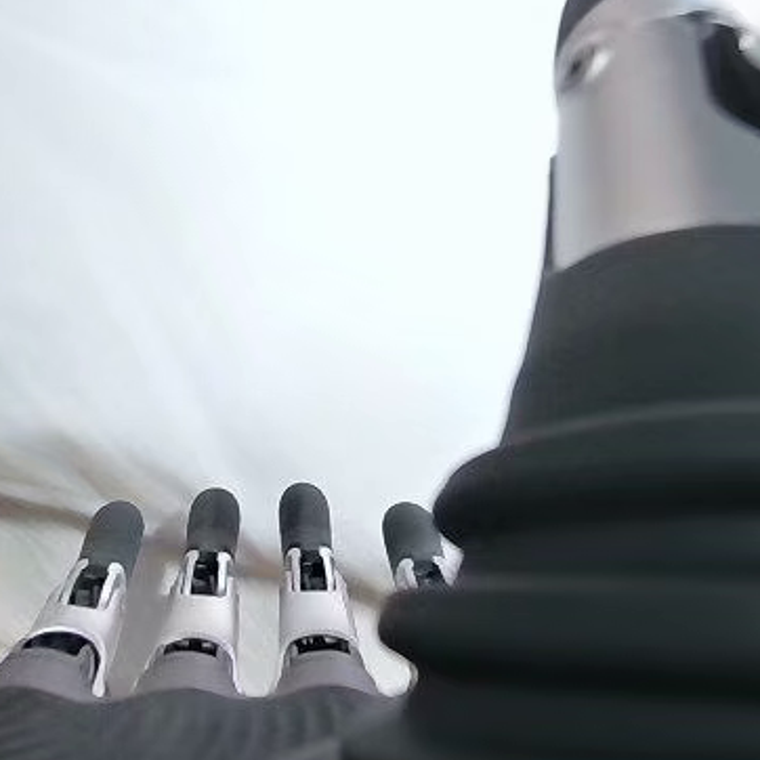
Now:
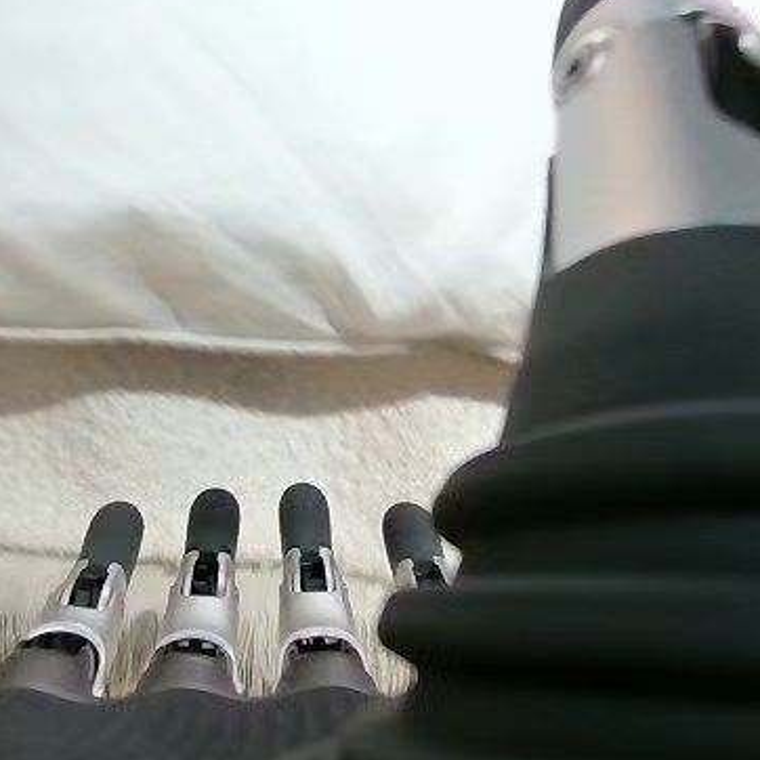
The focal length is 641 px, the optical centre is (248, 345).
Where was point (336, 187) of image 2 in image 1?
[216, 431]
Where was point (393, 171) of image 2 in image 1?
[276, 424]
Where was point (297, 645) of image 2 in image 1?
on the gripper
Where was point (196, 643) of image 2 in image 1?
on the gripper
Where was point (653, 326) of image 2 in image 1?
on the gripper
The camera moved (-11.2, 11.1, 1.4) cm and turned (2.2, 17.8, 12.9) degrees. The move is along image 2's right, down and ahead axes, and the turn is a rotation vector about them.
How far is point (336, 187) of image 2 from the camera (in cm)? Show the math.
Match in image 1: (216, 431)
Lens distortion: small
With the camera's turn undone = (216, 431) rotated by (-2.2, -17.8, -12.9) degrees = (32, 491)
Shift in x = 32 - 336 = -304 px
Pixels from centre = 32 - 248 = -216 px
Depth = (focal length * move right - pixels from centre * move ahead) / shift = (641 * (-11.2) - (-216) * 1.4) / (-304) = (-7179.2 - (-302.4)) / (-304) = -6876.8 / (-304) = 22.6 cm
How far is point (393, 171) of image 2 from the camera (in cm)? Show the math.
Match in image 1: (276, 424)
Lens distortion: small
With the camera's turn undone = (276, 424) rotated by (-2.2, -17.8, -12.9) degrees = (95, 466)
Shift in x = 95 - 393 = -298 px
Pixels from centre = 95 - 248 = -153 px
Depth = (focal length * move right - pixels from centre * move ahead) / shift = (641 * (-11.2) - (-153) * 1.4) / (-298) = (-7179.2 - (-214.2)) / (-298) = -6965 / (-298) = 23.4 cm
